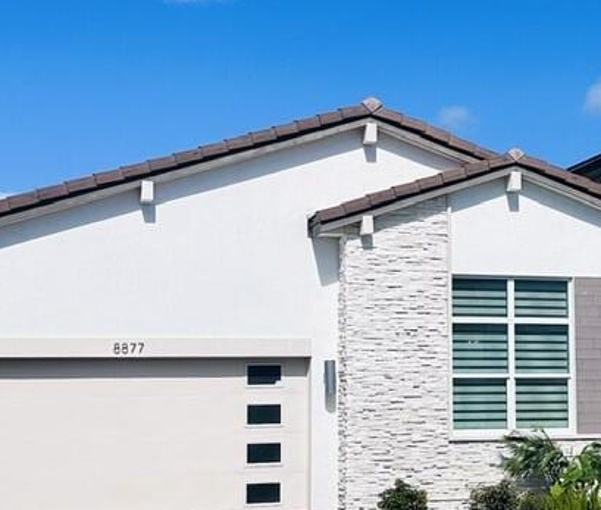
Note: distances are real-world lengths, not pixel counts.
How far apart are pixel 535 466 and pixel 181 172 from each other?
6.56m

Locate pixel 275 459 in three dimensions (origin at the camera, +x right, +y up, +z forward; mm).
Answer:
(-361, -2952, 16176)

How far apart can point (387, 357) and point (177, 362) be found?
9.81ft

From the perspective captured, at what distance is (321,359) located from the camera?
16.2 m

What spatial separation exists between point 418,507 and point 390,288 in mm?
3108

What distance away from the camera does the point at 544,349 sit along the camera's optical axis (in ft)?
55.1

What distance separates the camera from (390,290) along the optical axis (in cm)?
1612

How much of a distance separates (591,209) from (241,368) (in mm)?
5874

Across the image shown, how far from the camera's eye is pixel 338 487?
1602cm

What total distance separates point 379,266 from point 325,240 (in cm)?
94

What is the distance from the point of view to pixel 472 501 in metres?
15.8

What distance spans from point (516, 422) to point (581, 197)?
3549 mm

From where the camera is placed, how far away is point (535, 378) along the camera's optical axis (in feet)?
54.7

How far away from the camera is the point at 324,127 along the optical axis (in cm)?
1701

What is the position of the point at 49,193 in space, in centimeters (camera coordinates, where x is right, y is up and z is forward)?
(-343, 84, 1544)

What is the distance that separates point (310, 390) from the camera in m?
16.2

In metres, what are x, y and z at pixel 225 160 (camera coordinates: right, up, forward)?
(-1.09, 1.36, 16.36)

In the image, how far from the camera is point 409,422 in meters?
15.9
